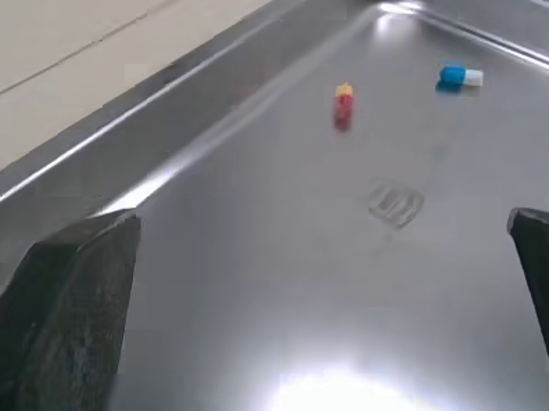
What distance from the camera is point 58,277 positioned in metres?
0.069

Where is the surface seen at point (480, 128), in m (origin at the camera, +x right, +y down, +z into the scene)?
(0.090, -0.034, 0.234)

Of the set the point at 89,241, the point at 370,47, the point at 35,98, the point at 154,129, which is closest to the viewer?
the point at 89,241

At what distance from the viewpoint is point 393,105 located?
0.241 m

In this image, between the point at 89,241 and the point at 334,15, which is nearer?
the point at 89,241

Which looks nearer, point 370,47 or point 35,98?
point 35,98

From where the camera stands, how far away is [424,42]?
27.4cm

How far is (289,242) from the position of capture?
0.626ft

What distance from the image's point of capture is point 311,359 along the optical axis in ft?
0.537

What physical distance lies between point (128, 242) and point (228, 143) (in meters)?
0.129

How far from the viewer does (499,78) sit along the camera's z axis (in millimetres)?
257

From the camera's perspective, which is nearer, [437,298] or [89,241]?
[89,241]

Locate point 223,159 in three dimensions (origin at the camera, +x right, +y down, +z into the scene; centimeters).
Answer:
(-2.0, -1.8, 21.5)

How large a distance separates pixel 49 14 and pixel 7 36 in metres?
0.026

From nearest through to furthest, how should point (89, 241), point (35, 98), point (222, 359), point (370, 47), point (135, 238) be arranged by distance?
1. point (89, 241)
2. point (135, 238)
3. point (222, 359)
4. point (35, 98)
5. point (370, 47)

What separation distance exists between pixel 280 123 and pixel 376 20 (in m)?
0.099

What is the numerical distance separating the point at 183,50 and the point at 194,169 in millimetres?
83

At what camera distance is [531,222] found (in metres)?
0.094

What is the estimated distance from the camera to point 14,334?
0.202 ft

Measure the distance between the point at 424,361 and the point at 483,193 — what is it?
77 mm

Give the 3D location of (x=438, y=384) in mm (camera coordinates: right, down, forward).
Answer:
(48, 52, 160)

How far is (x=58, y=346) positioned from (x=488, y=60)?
257 millimetres

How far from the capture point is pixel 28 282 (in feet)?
0.228
